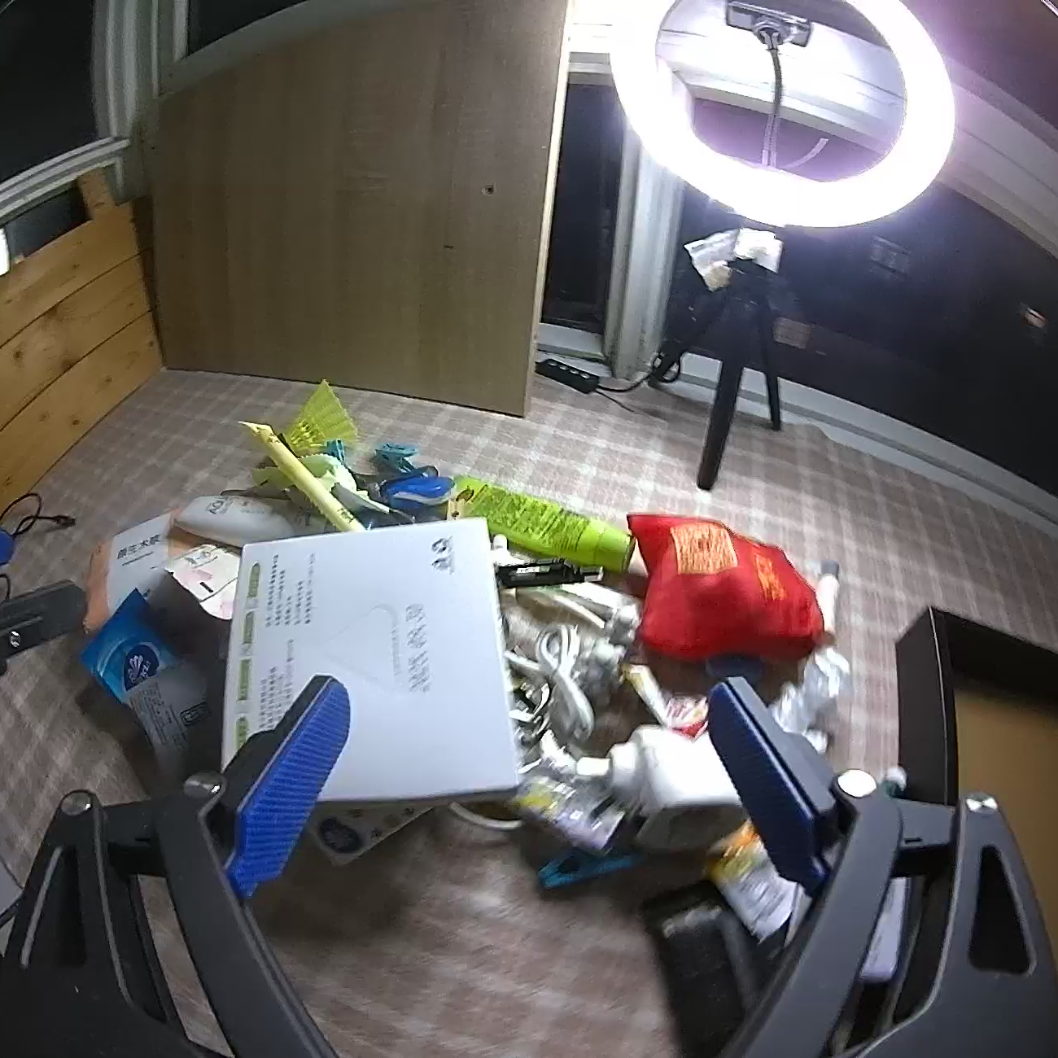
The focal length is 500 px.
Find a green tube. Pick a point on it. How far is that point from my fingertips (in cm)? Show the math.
Where the fingertips would meet: at (530, 679), depth ≈ 12.9 cm
Green tube: at (551, 526), depth ≈ 34.4 cm
Ahead = object depth - fingertip depth = 34.4 - 12.9 = 21.5 cm
Right of the fingertips ≈ 1.6 cm
Down from the fingertips ≈ -4.7 cm
Total distance = √(ahead² + right² + down²) = √(21.5² + 1.6² + (-4.7)²) = 22.1 cm
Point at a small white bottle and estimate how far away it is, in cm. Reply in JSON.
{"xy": [657, 774], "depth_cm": 19.3}
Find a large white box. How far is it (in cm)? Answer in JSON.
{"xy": [372, 644], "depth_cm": 18.3}
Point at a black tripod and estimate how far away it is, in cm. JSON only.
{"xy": [730, 383], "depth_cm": 36.5}
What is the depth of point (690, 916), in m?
0.18
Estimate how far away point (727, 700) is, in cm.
9.6
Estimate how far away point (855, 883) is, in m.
0.04
